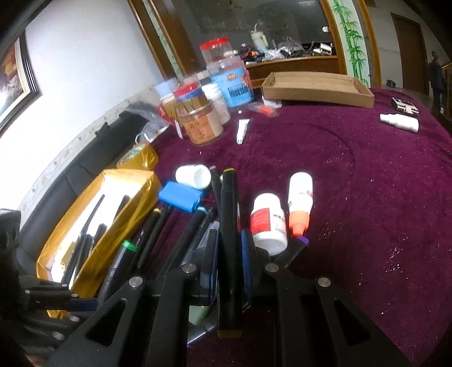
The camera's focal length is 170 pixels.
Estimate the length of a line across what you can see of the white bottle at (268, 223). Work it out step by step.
Actual span ≈ 3.2 cm
Opposite edges: (250, 226), (285, 222)
Apparent span = √((285 - 250)² + (226 - 222)²) = 35 px
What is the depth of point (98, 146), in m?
1.017
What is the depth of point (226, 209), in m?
0.137
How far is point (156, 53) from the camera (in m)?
1.153
